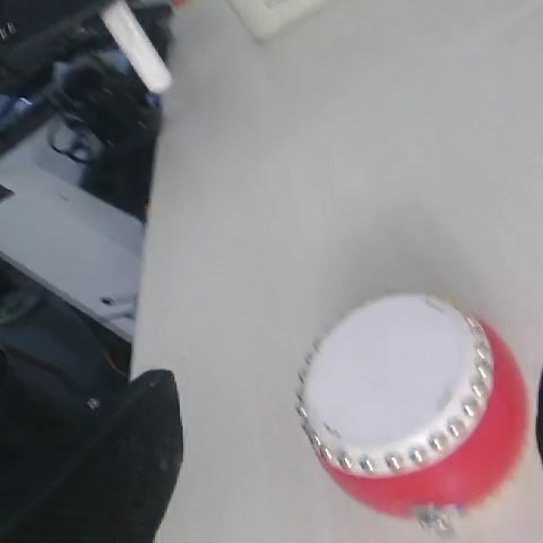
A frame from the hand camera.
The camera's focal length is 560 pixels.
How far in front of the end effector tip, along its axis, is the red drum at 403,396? 15.9 centimetres
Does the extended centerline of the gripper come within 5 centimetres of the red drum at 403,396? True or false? False
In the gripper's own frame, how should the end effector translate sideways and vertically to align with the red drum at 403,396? 3.0 centimetres to the right and 11.0 centimetres down
